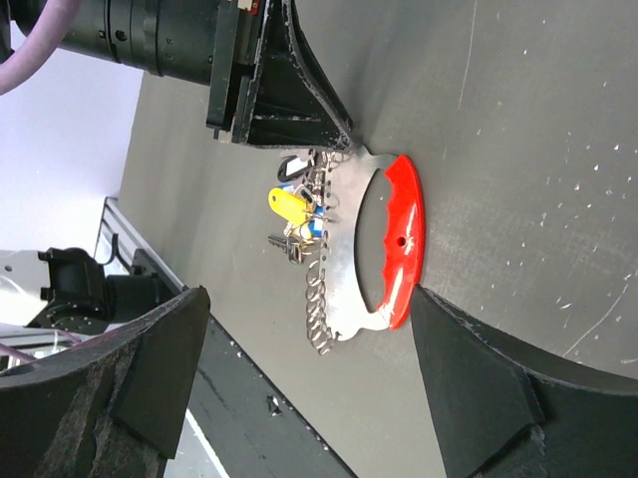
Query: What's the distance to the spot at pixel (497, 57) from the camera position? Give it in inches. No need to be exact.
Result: Maybe 9 inches.
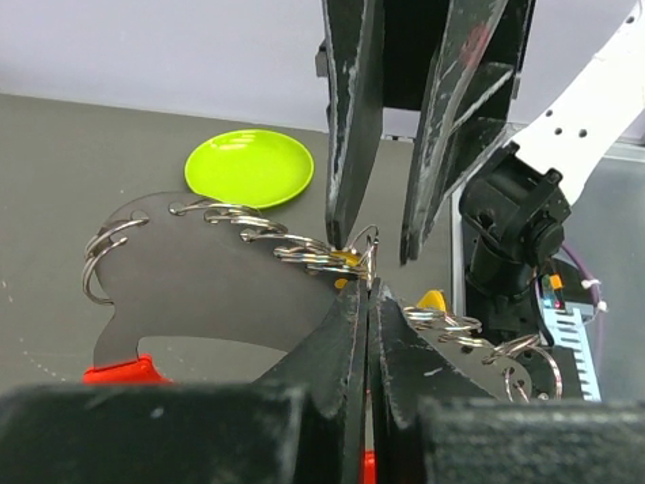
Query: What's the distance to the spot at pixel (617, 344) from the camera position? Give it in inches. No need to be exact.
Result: Maybe 19 inches.
